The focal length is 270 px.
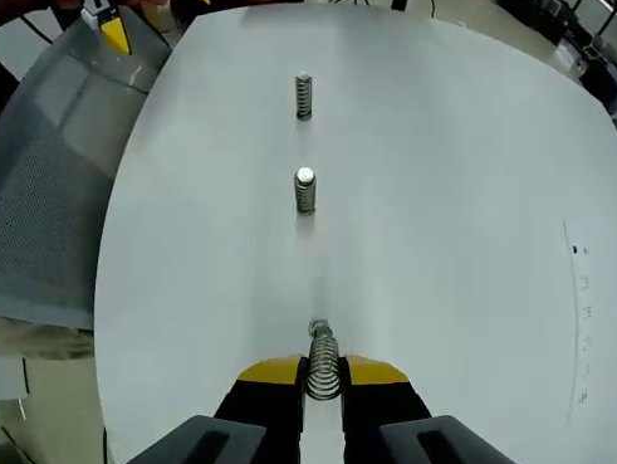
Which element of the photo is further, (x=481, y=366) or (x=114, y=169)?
(x=114, y=169)

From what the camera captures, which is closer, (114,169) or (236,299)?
(236,299)

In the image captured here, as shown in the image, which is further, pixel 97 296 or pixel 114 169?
pixel 114 169

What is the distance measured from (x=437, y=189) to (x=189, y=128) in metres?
0.28

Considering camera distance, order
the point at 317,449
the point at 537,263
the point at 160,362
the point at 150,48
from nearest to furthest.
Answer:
the point at 317,449
the point at 160,362
the point at 537,263
the point at 150,48

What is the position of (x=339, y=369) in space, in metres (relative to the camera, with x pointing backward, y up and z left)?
(-0.106, -0.060, -0.014)

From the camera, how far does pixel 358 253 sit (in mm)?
222

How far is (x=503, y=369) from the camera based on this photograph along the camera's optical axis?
18.4 centimetres

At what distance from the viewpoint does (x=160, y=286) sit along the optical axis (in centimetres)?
21.3

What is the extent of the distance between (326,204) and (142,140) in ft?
0.78

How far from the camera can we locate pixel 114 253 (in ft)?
0.73

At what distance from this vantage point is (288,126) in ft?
0.87

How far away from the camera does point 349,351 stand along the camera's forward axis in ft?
0.65

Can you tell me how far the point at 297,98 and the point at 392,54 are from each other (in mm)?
198

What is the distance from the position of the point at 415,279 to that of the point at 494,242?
103 mm

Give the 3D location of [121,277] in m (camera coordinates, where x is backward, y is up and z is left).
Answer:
(-0.215, -0.043, 0.187)

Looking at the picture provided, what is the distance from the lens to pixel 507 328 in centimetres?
19.7

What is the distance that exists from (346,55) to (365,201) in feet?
0.74

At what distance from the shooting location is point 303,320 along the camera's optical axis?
0.674ft

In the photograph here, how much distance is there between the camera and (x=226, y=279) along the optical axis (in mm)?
216

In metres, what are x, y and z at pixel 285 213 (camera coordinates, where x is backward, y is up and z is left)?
(-0.234, 0.017, 0.020)

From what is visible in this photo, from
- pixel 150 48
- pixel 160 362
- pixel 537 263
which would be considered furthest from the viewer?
pixel 150 48

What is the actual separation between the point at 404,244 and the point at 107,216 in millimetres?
311
